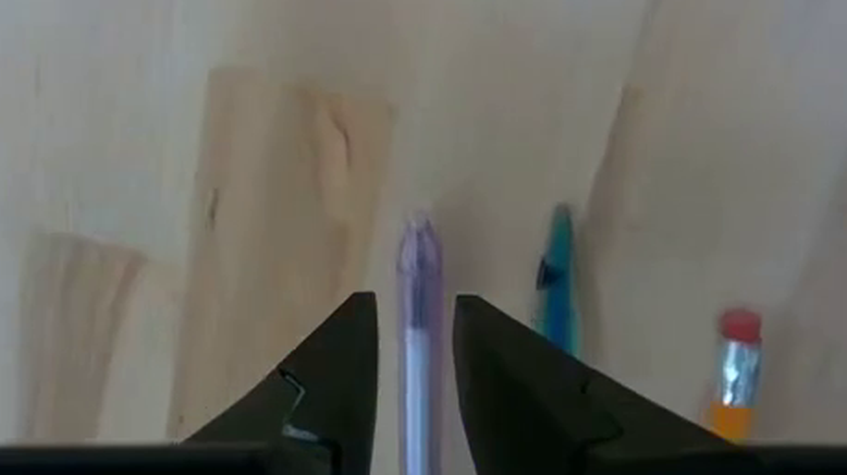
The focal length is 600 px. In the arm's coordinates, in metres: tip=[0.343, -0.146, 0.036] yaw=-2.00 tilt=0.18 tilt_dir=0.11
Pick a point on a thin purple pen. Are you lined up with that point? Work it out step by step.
Thin purple pen: at (418, 292)
Going straight down, the gripper lands at: (416, 268)
Offset right in the picture ≈ 0.001 m
Offset up in the picture ≈ -0.006 m
Picture right, in the arm's axes = (cos(yaw), sin(yaw)) = (cos(-2.00), sin(-2.00)) = (-0.416, -0.909)
Picture up, in the arm's axes = (-sin(yaw), cos(yaw)) = (0.909, -0.416)
Move = offset right × picture right + offset up × picture up = 0.001 × (-0.416, -0.909) + (-0.006) × (0.909, -0.416) = (-0.006, 0.002) m
Goal = tip + move = (0.343, -0.146) + (-0.006, 0.002) = (0.337, -0.144) m
Distance to move = √((-0.006)² + 0.002²) = 0.006 m
Lined up (within 0.02 m)? 0.006 < 0.02, so yes
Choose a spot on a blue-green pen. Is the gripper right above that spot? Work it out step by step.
Blue-green pen: at (559, 276)
Going straight down, the gripper lands at: (416, 268)
Offset right in the picture ≈ 0.034 m
Offset up in the picture ≈ -0.001 m
Picture right, in the arm's axes = (cos(yaw), sin(yaw)) = (cos(-2.00), sin(-2.00)) = (-0.416, -0.909)
Picture up, in the arm's axes = (-sin(yaw), cos(yaw)) = (0.909, -0.416)
Move = offset right × picture right + offset up × picture up = 0.034 × (-0.416, -0.909) + (-0.001) × (0.909, -0.416) = (-0.015, -0.030) m
Goal = tip + move = (0.343, -0.146) + (-0.015, -0.030) = (0.328, -0.176) m
Distance to move = √((-0.015)² + (-0.030)²) = 0.034 m
Lined up (within 0.02 m)? 0.034 ≥ 0.02, so no
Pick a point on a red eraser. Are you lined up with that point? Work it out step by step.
Red eraser: at (740, 326)
Going straight down, the gripper lands at: (416, 268)
Offset right in the picture ≈ 0.075 m
Offset up in the picture ≈ -0.012 m
Picture right, in the arm's axes = (cos(yaw), sin(yaw)) = (cos(-2.00), sin(-2.00)) = (-0.416, -0.909)
Picture up, in the arm's axes = (-sin(yaw), cos(yaw)) = (0.909, -0.416)
Move = offset right × picture right + offset up × picture up = 0.075 × (-0.416, -0.909) + (-0.012) × (0.909, -0.416) = (-0.042, -0.063) m
Goal = tip + move = (0.343, -0.146) + (-0.042, -0.063) = (0.301, -0.209) m
Distance to move = √((-0.042)² + (-0.063)²) = 0.076 m
Lined up (within 0.02 m)? 0.076 ≥ 0.02, so no
